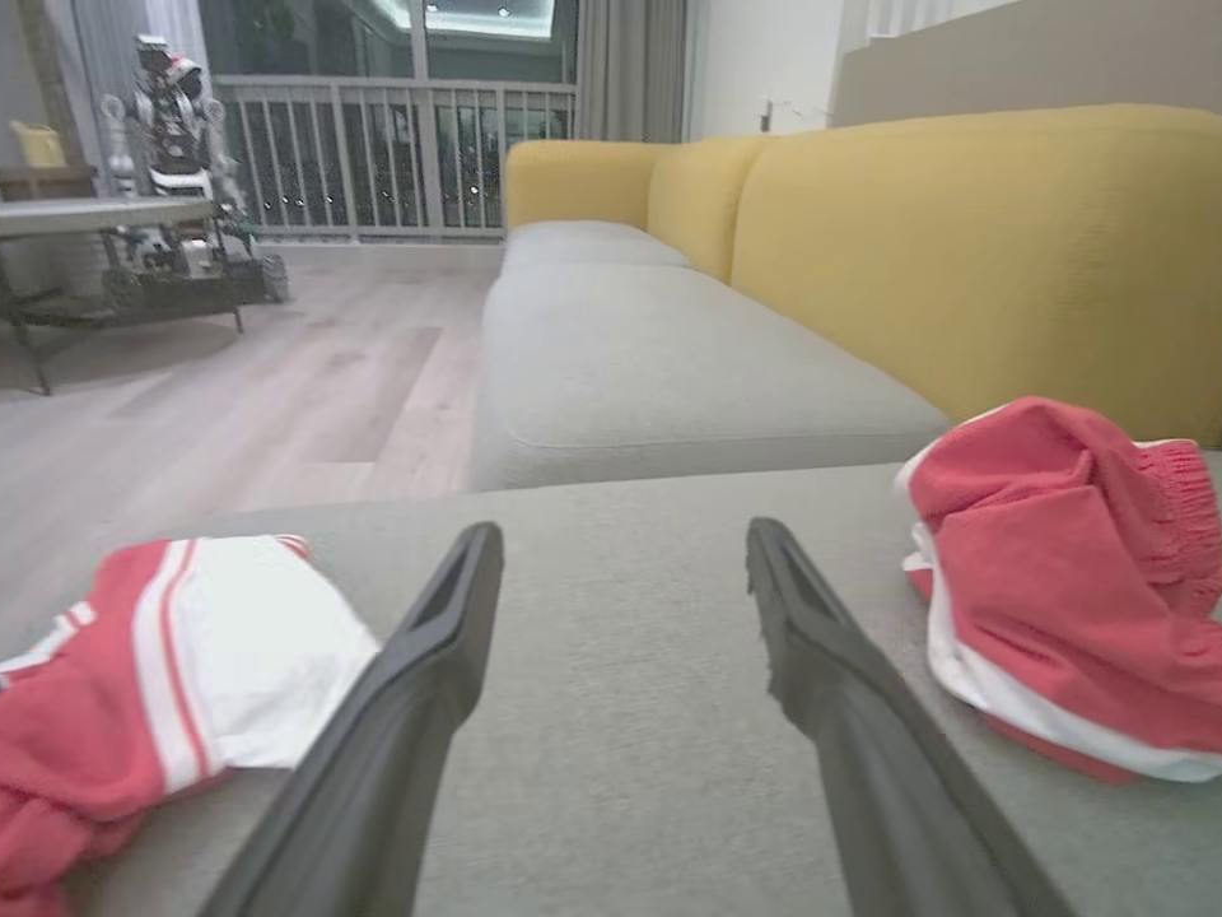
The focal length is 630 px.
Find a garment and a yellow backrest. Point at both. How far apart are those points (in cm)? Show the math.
Garment: pixel (1063, 564), depth ≈ 23.3 cm
Yellow backrest: pixel (1030, 252), depth ≈ 66.1 cm
Gap across the image ≈ 37.2 cm
Depth gap = 66.1 - 23.3 = 42.8 cm
Straight-line distance = √(gap across the image² + depth gap²) = √(37.2² + 42.8²) = 56.7 cm
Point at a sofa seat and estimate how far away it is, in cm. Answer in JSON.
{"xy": [656, 380], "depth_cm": 72.4}
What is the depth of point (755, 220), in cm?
145.5
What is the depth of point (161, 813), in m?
0.22
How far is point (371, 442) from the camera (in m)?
1.40
